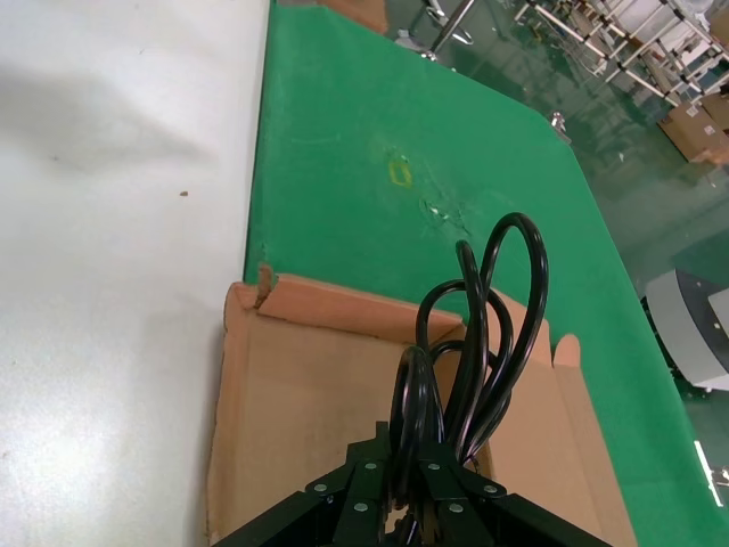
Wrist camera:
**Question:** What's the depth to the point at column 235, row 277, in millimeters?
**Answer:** 371

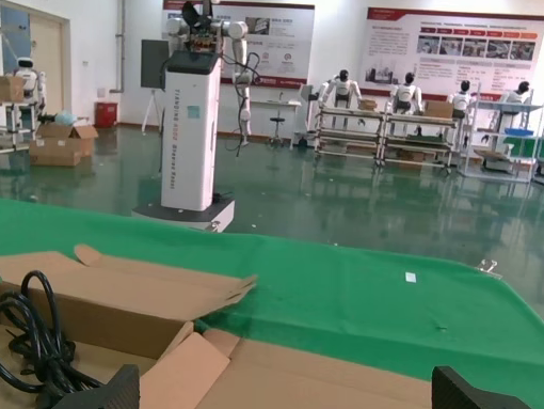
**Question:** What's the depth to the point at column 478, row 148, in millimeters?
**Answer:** 5825

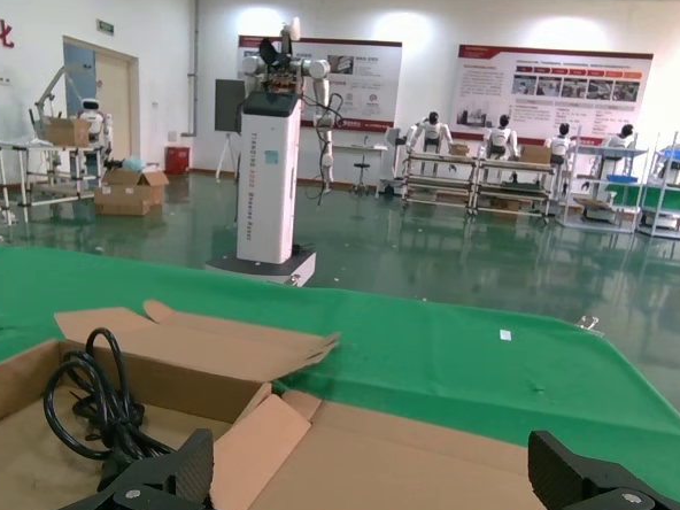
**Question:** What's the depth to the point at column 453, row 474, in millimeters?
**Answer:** 392

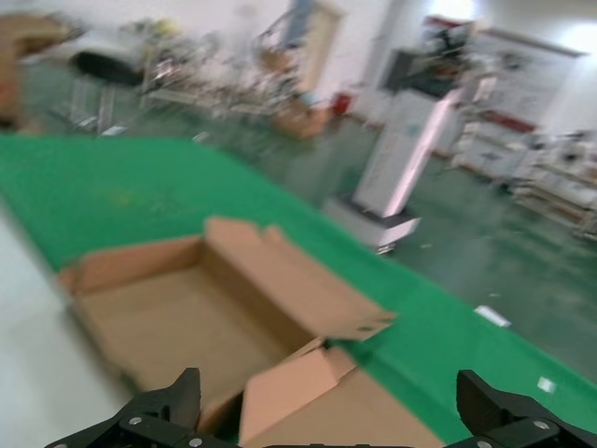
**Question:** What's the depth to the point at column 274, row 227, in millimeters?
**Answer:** 746

